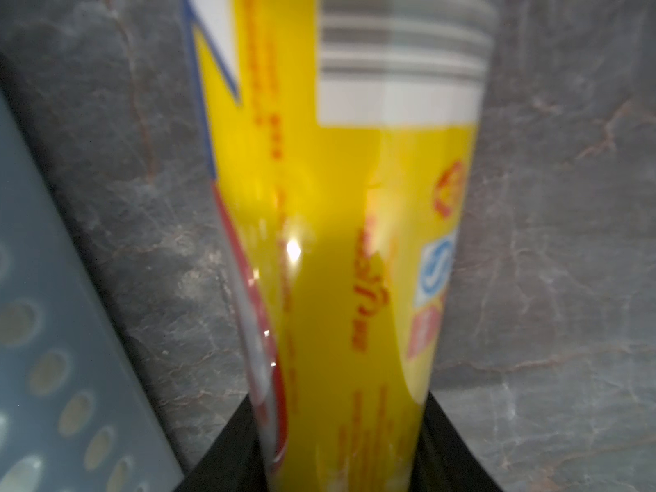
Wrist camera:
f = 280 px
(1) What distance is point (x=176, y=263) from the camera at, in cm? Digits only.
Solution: 8.2
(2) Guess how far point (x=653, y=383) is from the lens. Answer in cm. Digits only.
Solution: 9.1
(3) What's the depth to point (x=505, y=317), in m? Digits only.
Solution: 0.083
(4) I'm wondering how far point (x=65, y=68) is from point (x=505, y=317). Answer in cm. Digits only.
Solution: 12.7
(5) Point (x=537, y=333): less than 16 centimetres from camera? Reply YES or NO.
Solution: YES
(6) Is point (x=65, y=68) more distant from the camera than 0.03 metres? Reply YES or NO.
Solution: YES
